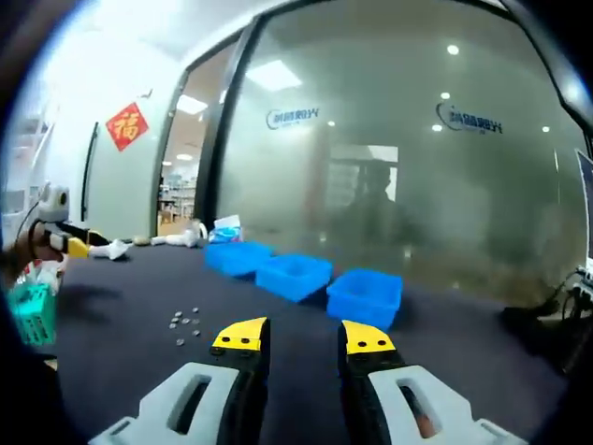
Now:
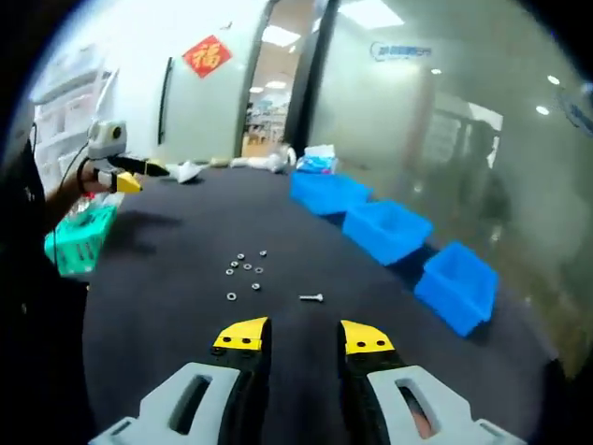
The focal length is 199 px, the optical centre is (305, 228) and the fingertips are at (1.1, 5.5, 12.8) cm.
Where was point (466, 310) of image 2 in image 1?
[378, 310]
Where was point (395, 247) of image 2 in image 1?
[303, 285]
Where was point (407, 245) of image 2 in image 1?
[314, 281]
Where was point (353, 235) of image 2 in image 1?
[265, 285]
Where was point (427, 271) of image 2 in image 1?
[332, 294]
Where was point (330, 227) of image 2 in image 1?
[245, 284]
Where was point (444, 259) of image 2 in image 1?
[346, 281]
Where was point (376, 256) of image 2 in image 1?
[288, 297]
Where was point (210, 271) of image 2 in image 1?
[156, 329]
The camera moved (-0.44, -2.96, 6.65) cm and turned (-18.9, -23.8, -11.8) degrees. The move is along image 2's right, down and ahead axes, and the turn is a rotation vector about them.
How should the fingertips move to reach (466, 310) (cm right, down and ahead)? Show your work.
Match in image 1: (378, 310)
Lens distortion: too large to triangulate
Estimated depth ≈ 17.2 cm
Right of the camera ≈ 20.2 cm
Down from the camera ≈ 10.4 cm
Offset = (right, down, depth) − fingertips = (20.2, 10.4, 17.2) − (1.1, 5.5, 12.8) = (19.1, 4.9, 4.4) cm
If I closed now, would that point be between the fingertips? no
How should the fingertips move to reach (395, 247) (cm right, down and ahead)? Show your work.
Match in image 1: (303, 285)
Lens distortion: small
With the camera's turn undone = (303, 285) rotated by (18.9, 23.8, 11.8) degrees = (383, 226)
Shift in y = 226 − 247 = -21 px
Pixels from centre = 226 − 228 = -2 px
Depth = (focal length × move down − pixels from centre × move ahead) / shift = (199 × (-2.96) − (-2) × 6.65) / (-21) = (-589.04 − (-13.3)) / (-21) = -575.74 / (-21) = 27.4 cm
Right of the camera ≈ 13.3 cm
Down from the camera ≈ 2.9 cm
Offset = (right, down, depth) − fingertips = (13.3, 2.9, 27.4) − (1.1, 5.5, 12.8) = (12.2, -2.6, 14.6) cm
If I closed now, would that point be between the fingertips? no
